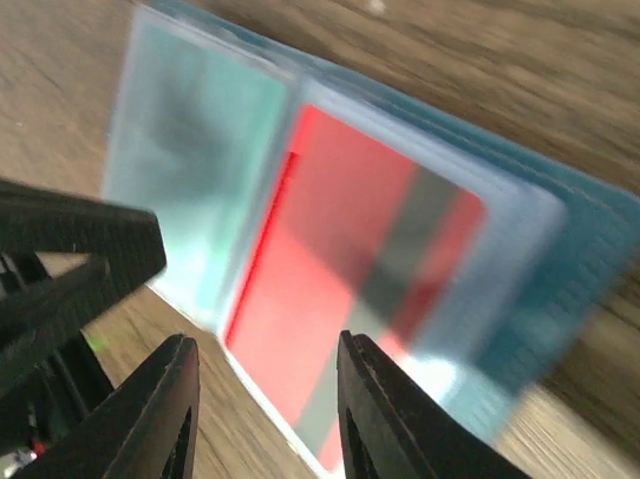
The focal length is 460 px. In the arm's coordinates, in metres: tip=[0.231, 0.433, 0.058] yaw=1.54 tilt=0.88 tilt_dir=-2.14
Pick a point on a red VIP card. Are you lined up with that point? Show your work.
Red VIP card: at (369, 234)
Where the gripper would land if lowered straight down: (349, 331)
Error right in the picture ≈ 0.006 m
Error up in the picture ≈ 0.025 m
Picture right, in the arm's axes = (cos(yaw), sin(yaw)) = (cos(1.54), sin(1.54)) = (0.031, 1.000)
Picture up, in the arm's axes = (-sin(yaw), cos(yaw)) = (-1.000, 0.031)
Move = error right × picture right + error up × picture up = 0.006 × (0.031, 1.000) + 0.025 × (-1.000, 0.031) = (-0.025, 0.007) m
New position = tip + move = (0.231, 0.433) + (-0.025, 0.007) = (0.206, 0.440) m
Distance to move = √((-0.025)² + 0.007²) = 0.026 m
Lined up (within 0.02 m)? 0.026 ≥ 0.02, so no
